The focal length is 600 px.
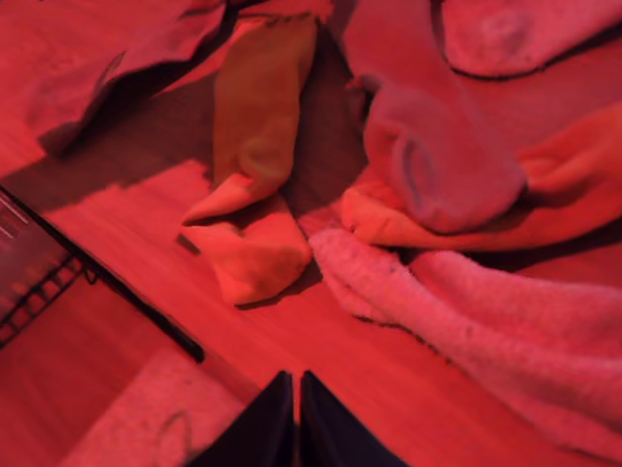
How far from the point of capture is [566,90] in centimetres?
34.0

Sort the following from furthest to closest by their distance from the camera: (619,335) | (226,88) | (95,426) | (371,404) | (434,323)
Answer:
(95,426)
(226,88)
(371,404)
(434,323)
(619,335)

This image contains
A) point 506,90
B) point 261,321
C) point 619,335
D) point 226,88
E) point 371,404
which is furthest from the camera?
point 226,88

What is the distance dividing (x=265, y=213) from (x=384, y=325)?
3.71 inches

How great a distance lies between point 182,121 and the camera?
413 millimetres

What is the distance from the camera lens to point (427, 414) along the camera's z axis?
26.1 centimetres

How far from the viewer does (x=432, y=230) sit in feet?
0.881

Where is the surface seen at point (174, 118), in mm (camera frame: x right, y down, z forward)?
(-94, -79, 416)

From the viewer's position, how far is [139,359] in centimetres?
124.0

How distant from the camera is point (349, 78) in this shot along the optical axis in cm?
39.0

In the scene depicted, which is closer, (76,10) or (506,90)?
(506,90)

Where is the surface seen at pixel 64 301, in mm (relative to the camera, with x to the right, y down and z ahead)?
(-571, 158, 1381)

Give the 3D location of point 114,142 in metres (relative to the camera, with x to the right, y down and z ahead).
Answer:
(-0.137, -0.063, 0.420)

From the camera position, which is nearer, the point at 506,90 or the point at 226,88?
the point at 506,90

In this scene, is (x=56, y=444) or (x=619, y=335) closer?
(x=619, y=335)

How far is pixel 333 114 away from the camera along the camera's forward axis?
1.237 feet

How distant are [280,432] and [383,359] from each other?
186 millimetres

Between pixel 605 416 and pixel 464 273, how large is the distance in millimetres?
69

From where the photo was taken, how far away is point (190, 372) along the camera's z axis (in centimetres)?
118.0

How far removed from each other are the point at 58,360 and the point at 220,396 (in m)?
0.413

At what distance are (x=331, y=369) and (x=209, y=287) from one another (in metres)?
0.087

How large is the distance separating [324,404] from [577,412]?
5.90 inches

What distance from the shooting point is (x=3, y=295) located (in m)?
1.340
